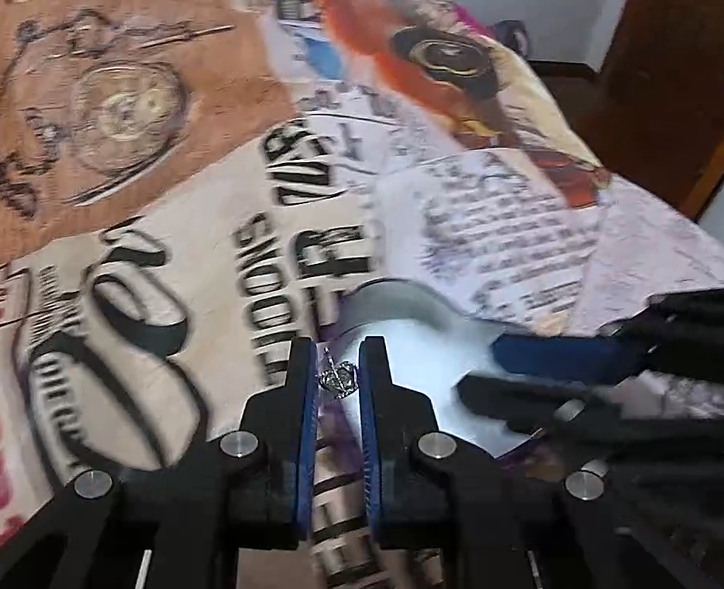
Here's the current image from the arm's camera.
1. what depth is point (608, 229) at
30.2 centimeters
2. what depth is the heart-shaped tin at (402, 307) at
21.2 centimeters
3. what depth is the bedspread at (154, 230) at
25.9 centimeters
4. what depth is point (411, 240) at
26.3 centimeters
